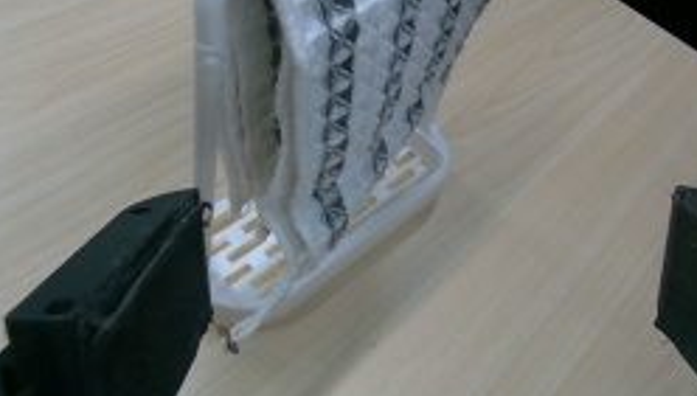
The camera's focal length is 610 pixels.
Does this frame include the towel? (yes/no)

Yes

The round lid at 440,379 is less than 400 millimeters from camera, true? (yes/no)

Round lid not visible

